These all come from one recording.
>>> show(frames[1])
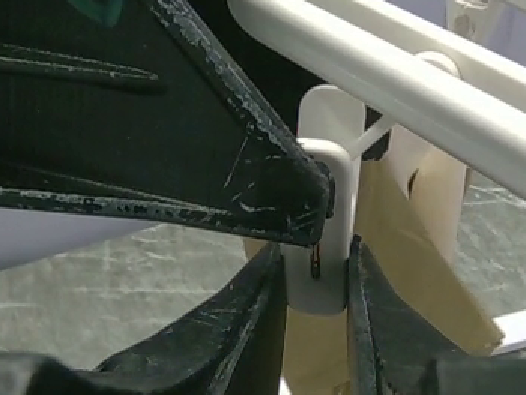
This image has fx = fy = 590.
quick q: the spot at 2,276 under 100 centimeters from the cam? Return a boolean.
True
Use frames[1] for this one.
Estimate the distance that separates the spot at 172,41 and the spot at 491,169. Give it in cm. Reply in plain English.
5.6 centimeters or so.
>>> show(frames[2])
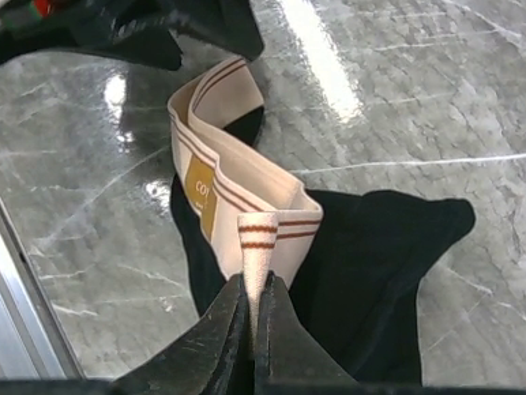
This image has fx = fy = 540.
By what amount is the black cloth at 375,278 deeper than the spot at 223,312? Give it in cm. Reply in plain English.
Depth difference is 22.2 centimeters.
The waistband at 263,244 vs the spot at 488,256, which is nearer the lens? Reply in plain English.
The waistband at 263,244 is closer.
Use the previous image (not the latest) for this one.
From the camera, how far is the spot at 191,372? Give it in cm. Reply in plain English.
7.1 centimeters or so.
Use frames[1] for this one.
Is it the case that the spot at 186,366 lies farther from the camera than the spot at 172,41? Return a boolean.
False
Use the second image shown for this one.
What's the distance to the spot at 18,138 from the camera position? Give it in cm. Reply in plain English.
About 36.9 centimeters from the camera.
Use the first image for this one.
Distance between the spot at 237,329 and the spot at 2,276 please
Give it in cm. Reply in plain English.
Looks like 68.0 centimeters.
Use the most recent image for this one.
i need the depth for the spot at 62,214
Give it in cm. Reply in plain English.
Estimated at 36.4 centimeters.
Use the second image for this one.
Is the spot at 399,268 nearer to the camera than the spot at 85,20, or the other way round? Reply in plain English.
the spot at 85,20
